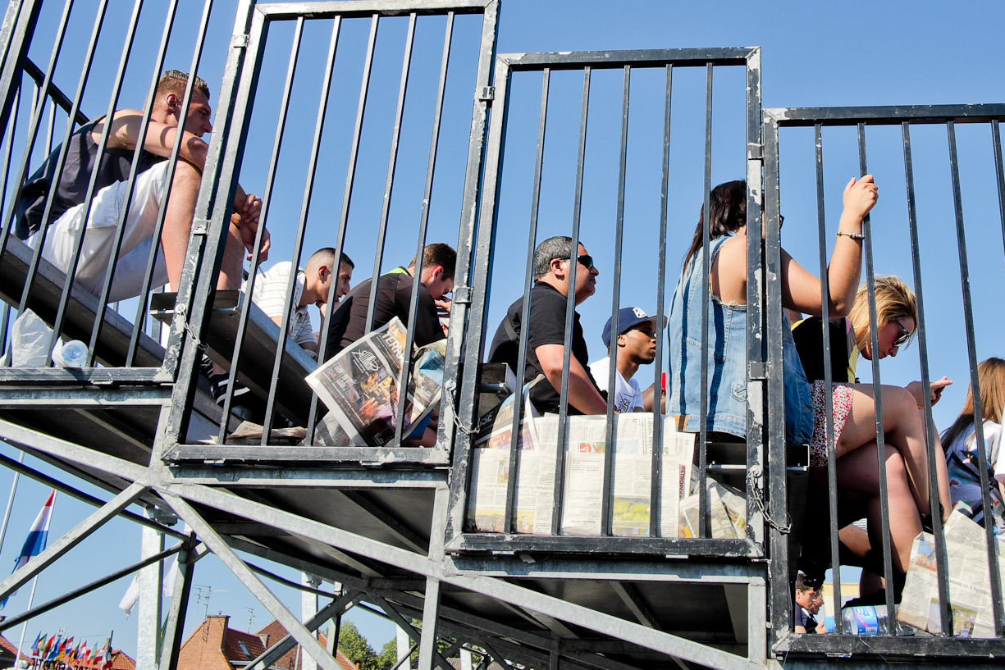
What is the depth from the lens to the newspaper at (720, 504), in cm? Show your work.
Edges: (678, 508), (746, 508)
Physical size across the view ≈ 19.1 cm
Size in pixels = 746 − 678 = 68 px
Focal length ≈ 1020 px
Distance from the camera = focal length × physical size / size in pixels = 1020 × 19.1 / 68 = 286.5 cm
